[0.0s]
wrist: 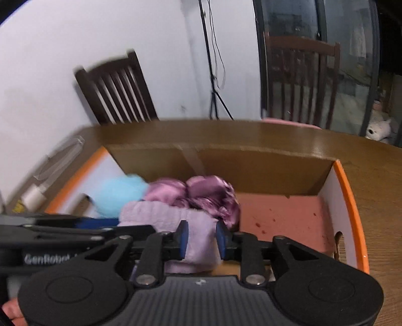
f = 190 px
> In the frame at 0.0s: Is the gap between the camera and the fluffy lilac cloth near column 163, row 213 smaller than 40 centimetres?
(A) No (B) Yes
B
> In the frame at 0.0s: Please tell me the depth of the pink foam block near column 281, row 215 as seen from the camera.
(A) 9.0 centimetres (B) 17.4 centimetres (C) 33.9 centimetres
B
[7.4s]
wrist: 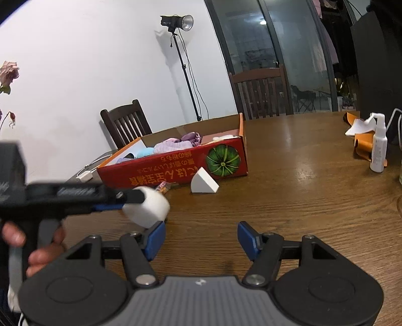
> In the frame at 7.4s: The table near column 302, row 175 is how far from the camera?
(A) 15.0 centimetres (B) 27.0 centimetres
B
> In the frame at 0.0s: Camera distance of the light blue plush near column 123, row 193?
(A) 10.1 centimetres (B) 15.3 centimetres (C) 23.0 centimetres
C
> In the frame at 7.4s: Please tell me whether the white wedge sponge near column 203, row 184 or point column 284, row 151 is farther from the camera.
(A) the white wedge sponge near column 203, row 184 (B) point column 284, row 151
B
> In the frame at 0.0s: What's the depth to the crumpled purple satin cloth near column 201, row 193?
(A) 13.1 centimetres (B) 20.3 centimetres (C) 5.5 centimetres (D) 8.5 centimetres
B
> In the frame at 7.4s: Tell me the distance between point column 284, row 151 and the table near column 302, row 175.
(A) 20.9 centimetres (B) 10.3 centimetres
B
